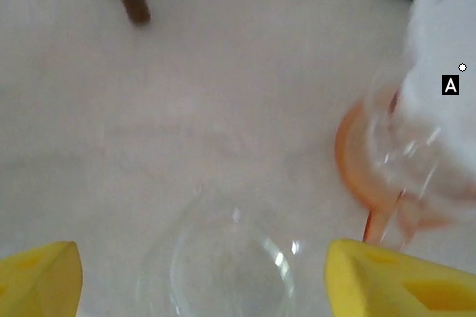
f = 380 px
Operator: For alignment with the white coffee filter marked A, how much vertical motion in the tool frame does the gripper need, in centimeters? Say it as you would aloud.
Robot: three centimetres up
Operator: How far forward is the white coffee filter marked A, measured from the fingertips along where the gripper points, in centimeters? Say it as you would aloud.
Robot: five centimetres
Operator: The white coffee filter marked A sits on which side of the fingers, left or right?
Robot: right
